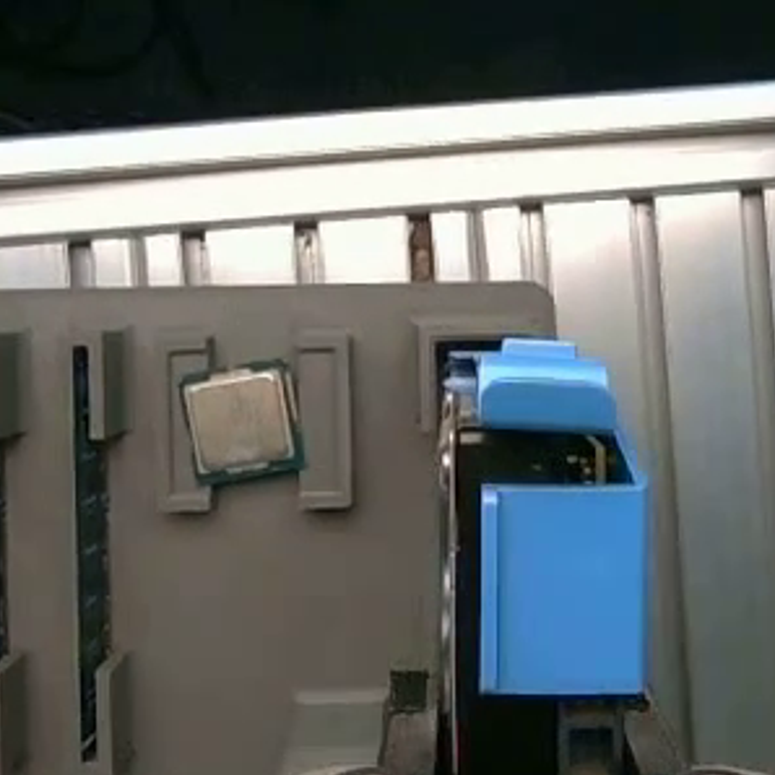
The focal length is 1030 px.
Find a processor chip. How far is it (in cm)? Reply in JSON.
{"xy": [243, 425], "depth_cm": 34.4}
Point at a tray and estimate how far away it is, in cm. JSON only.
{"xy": [344, 620], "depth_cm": 35.7}
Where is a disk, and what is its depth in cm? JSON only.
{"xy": [563, 578], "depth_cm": 11.9}
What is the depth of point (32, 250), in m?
0.36
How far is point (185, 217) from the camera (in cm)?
36.4
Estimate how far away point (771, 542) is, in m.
0.37
